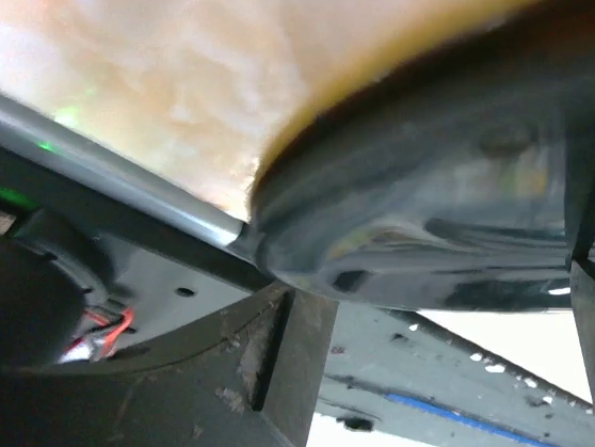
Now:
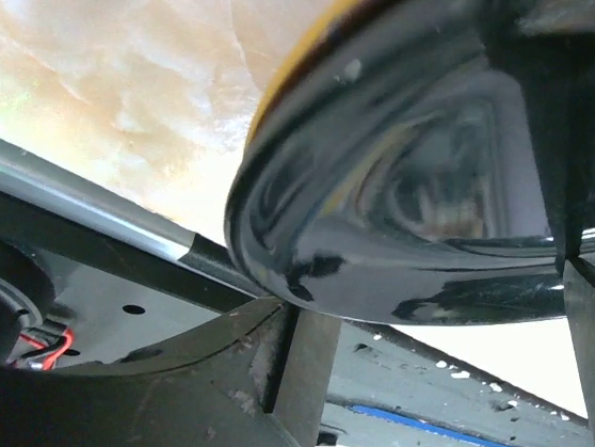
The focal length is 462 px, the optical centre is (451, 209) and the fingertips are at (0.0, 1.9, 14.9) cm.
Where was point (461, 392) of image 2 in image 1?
[495, 385]
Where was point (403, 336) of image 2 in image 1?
[438, 328]
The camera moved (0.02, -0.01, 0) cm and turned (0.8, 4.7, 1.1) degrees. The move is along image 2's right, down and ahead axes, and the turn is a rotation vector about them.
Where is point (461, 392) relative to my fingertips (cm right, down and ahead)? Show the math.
Same point in image 1: (495, 385)
Lens distortion: small
Corrected for the turn = (495, 385) rotated by (-0.8, -4.7, -1.1) degrees = (461, 391)
Disparity in y = 391 - 392 = -1 px, too small to triangulate
Estimated depth ≈ 25.2 cm
Right of the camera = (x - centre x) * depth / focal length = (461 - 451) * 25.2 / 462 = 0.5 cm
Down from the camera = (y - centre y) * depth / focal length = (392 - 209) * 25.2 / 462 = 10.0 cm
Offset = (right, down, depth) - fingertips = (0.5, 10.0, 25.2) - (0.0, 1.9, 14.9) = (0.5, 8.1, 10.3) cm
Between the fingers? no
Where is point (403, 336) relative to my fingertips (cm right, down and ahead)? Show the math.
Same point in image 1: (438, 328)
Lens distortion: small
Corrected for the turn = (438, 328) rotated by (-0.8, -4.7, -1.1) degrees = (402, 336)
Disparity in x = 402 - 403 = -1 px, too small to triangulate
Estimated depth ≈ 19.5 cm
Right of the camera = (x - centre x) * depth / focal length = (403 - 451) * 19.5 / 462 = -2.0 cm
Down from the camera = (y - centre y) * depth / focal length = (336 - 209) * 19.5 / 462 = 5.4 cm
Offset = (right, down, depth) - fingertips = (-2.0, 5.4, 19.5) - (0.0, 1.9, 14.9) = (-2.0, 3.5, 4.6) cm
Between the fingers? no
